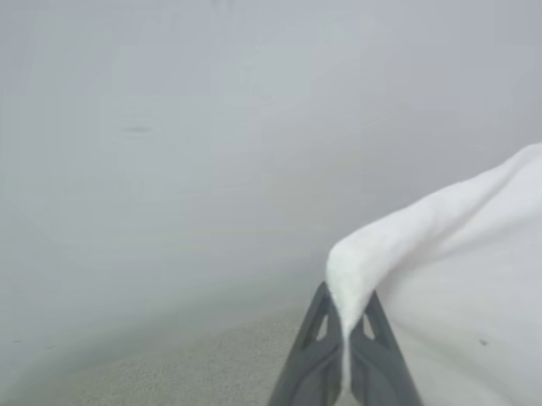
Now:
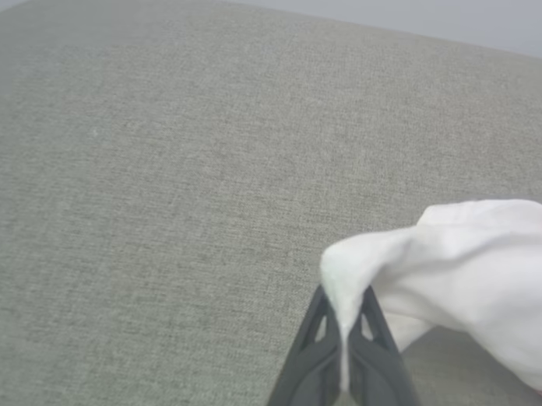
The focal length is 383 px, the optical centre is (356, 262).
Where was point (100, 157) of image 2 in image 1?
out of view
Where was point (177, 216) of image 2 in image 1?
out of view
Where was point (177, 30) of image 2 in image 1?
out of view
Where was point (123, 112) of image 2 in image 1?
out of view
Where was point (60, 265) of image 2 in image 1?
out of view
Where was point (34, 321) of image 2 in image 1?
out of view
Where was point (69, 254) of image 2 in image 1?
out of view
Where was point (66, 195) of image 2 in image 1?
out of view
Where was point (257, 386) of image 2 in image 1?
out of view
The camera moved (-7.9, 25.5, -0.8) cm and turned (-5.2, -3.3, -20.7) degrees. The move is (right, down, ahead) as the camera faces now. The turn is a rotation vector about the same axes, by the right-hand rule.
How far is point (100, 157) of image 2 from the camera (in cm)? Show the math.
Same point in image 1: out of view, so can't triangulate
Depth ≈ 19.2 cm
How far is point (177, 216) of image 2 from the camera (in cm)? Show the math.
Same point in image 1: out of view, so can't triangulate
Depth ≈ 17.5 cm
